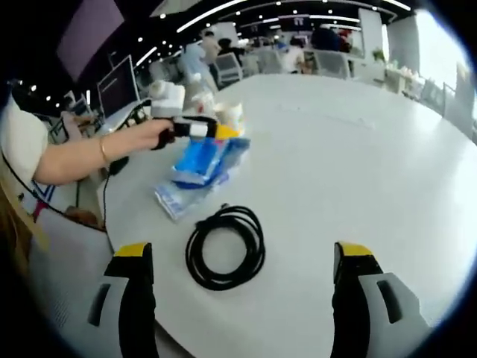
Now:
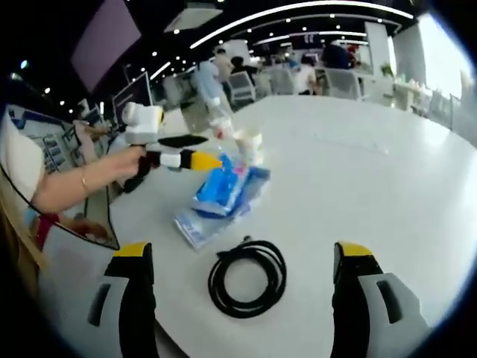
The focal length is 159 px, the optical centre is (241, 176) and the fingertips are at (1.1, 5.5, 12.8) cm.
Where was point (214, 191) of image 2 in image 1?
[193, 161]
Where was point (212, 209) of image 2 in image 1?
[190, 180]
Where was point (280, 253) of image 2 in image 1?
[256, 218]
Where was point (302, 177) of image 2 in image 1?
[284, 147]
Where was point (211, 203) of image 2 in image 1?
[190, 173]
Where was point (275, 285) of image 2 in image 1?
[253, 253]
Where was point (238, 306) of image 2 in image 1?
[217, 278]
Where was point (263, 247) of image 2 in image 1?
[240, 213]
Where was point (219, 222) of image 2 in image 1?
[198, 192]
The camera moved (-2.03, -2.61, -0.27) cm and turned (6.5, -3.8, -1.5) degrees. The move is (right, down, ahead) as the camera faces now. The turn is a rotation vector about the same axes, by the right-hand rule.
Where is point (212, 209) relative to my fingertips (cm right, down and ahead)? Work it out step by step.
Same point in image 1: (190, 180)
Lens distortion: too large to triangulate
Estimated depth ≈ 28.2 cm
Right of the camera ≈ -5.4 cm
Down from the camera ≈ 6.2 cm
From the fingertips = (right, down, depth) − fingertips = (-5.4, 6.2, 28.2) − (1.1, 5.5, 12.8) = (-6.5, 0.7, 15.4) cm
If I closed now, would that point be between the fingertips? no
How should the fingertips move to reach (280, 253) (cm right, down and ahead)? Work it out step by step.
Same point in image 1: (256, 218)
Lens distortion: too large to triangulate
Estimated depth ≈ 17.5 cm
Right of the camera ≈ 4.8 cm
Down from the camera ≈ 9.6 cm
From the fingertips = (right, down, depth) − fingertips = (4.8, 9.6, 17.5) − (1.1, 5.5, 12.8) = (3.7, 4.1, 4.7) cm
If I closed now, would that point be between the fingertips? no
